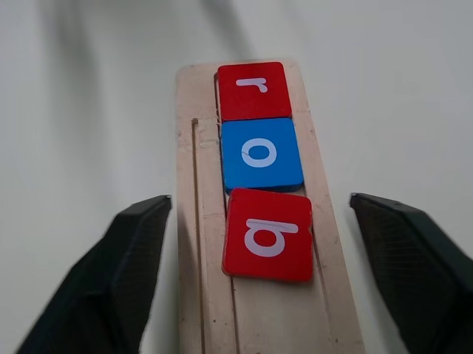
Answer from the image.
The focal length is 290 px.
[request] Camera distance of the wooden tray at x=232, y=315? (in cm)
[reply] 9.4 cm
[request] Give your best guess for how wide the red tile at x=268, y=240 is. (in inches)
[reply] 1.2 in
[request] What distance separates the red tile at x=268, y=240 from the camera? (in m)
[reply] 0.100 m
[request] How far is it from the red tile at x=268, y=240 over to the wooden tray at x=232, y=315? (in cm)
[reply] 2.7 cm
